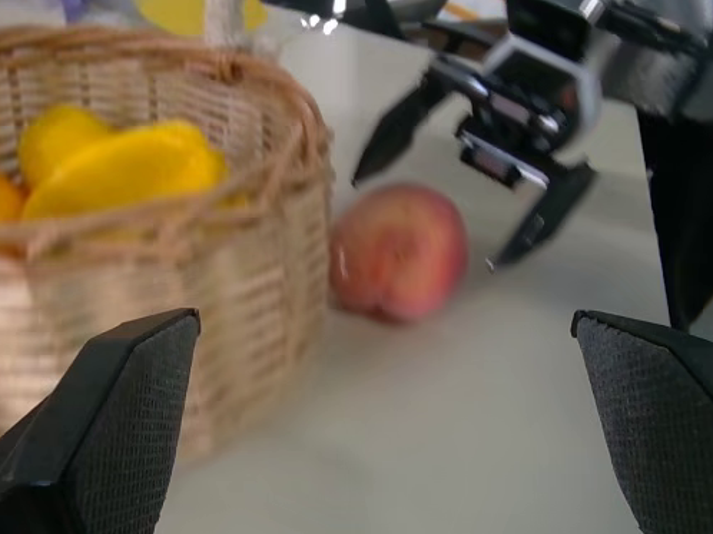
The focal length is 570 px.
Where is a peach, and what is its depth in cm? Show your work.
Position in the image: (398, 244)
Opposite edges: (398, 183), (398, 319)
Apparent size = 319 - 183 = 136 px
True size ≈ 6.6 cm
Depth = focal length * true size / apparent size = 570 * 6.6 / 136 = 27.7 cm
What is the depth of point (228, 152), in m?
0.292
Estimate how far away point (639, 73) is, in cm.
31.8
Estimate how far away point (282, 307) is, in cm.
20.9
